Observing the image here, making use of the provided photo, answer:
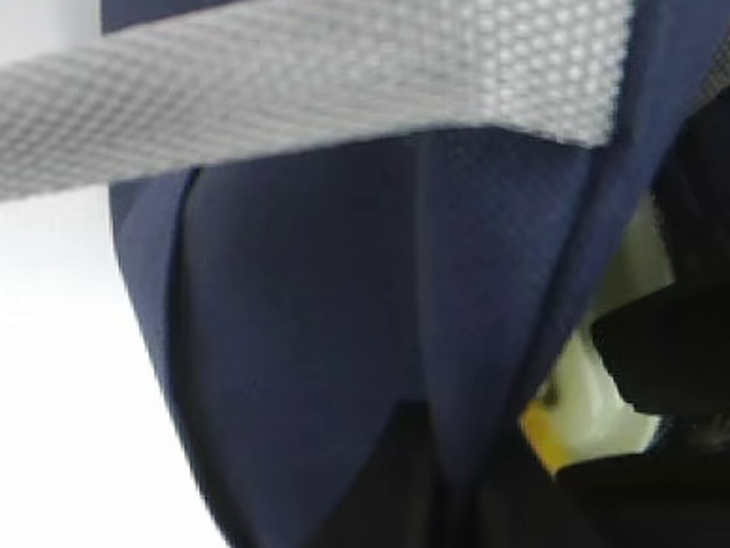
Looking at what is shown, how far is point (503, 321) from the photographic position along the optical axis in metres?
0.105

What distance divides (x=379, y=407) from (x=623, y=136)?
0.061 m

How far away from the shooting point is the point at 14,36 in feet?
0.868

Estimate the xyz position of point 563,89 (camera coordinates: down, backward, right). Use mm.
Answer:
(-20, -98, 21)

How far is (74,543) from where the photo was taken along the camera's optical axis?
0.928 ft

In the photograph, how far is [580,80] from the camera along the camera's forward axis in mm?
97

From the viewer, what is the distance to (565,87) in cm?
9.8

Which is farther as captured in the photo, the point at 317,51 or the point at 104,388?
the point at 104,388

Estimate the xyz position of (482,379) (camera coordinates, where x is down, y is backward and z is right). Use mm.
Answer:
(12, -106, 14)

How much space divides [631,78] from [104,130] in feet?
0.185

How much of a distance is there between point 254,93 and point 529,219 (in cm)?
3.3

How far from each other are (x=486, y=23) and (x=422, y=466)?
4.7 cm

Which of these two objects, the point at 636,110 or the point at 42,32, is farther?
the point at 42,32

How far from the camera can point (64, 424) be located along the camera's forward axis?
27.9 centimetres

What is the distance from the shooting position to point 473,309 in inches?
4.17

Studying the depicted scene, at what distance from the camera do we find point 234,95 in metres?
0.099

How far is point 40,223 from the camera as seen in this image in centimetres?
27.2

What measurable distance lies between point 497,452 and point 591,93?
4.1 centimetres

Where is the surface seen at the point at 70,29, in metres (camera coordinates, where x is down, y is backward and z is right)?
(-0.068, -0.267, -0.081)

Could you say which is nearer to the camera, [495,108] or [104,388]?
[495,108]
